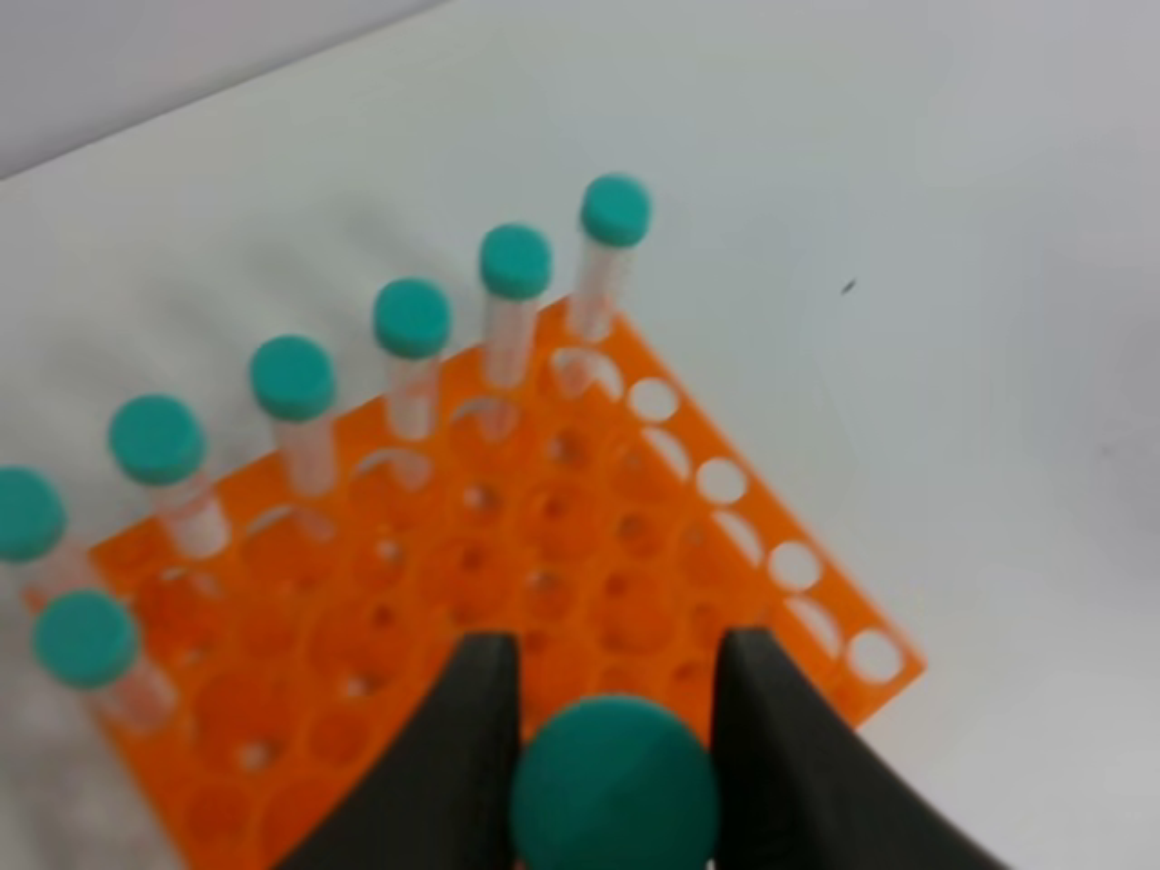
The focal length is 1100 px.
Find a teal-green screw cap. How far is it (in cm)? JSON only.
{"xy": [154, 434], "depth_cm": 26.6}
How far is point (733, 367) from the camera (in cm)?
44.7
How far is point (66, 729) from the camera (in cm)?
28.7
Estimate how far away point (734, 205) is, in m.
0.488
